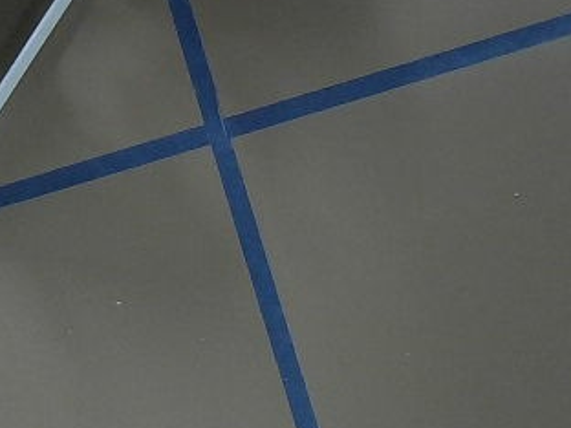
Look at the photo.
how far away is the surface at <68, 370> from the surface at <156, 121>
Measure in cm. About 12.0 centimetres, straight-line.
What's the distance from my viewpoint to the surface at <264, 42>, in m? That's 0.393 metres.
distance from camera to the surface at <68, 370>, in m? It's roughly 0.388 metres from the lens.
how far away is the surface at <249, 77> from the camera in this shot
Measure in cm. It's about 39.3 centimetres away.
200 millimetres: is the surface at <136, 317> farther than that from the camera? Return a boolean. True
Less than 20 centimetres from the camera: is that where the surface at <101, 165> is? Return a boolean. False
